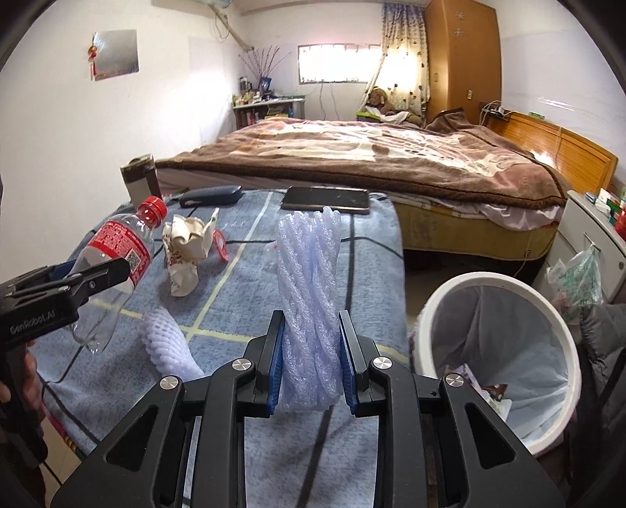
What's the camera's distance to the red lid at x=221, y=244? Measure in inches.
around 12.2 in
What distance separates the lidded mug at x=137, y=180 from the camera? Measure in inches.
around 15.9 in
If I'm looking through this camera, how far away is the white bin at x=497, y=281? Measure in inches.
around 9.7 in
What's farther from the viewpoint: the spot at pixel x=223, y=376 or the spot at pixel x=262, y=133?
the spot at pixel x=262, y=133
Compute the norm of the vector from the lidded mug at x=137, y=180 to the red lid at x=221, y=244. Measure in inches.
around 12.0 in
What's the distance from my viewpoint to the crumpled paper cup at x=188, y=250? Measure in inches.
around 9.6 in
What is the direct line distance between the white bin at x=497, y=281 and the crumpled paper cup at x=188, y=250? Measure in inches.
around 15.2 in
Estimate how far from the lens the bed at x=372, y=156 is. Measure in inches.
around 35.3 in
